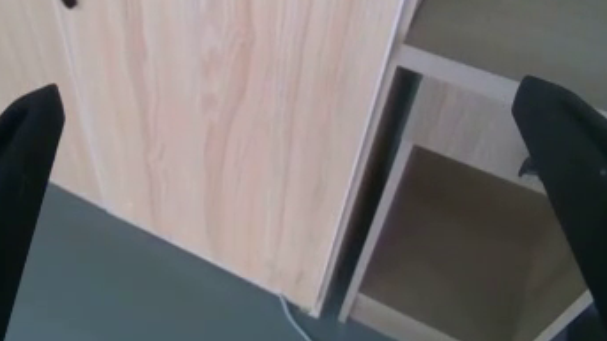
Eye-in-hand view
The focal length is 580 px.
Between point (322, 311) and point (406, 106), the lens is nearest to point (406, 106).
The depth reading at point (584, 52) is fifty-nine centimetres.
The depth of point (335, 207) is eighty centimetres.
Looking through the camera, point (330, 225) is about eighty-three centimetres away.
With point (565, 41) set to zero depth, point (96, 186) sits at forty-five centimetres.
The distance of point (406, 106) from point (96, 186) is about sixty-one centimetres.
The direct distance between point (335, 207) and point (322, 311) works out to thirty-eight centimetres.
